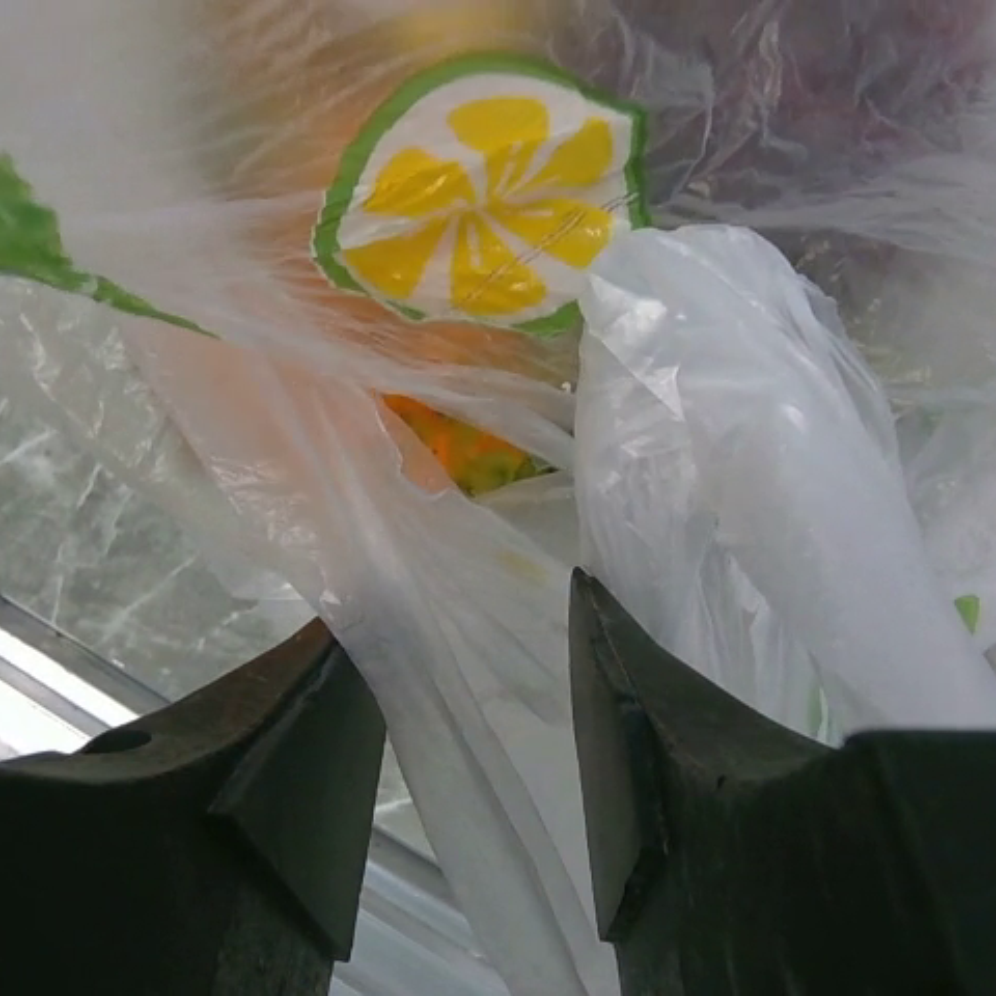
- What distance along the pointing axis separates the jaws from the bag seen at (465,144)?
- approximately 4.5 centimeters
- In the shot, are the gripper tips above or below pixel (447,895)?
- above
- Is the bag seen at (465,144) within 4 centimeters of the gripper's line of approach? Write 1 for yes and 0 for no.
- 0
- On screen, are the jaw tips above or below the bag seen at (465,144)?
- below
